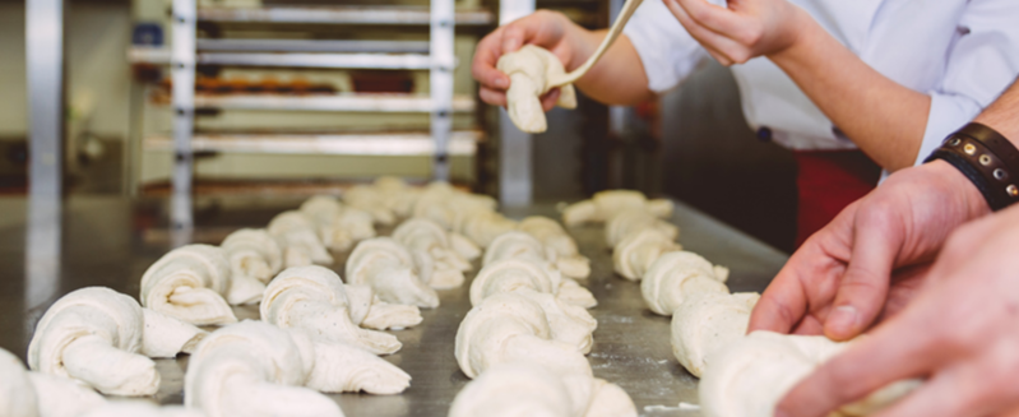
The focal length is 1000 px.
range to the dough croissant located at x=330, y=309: 62.0 centimetres
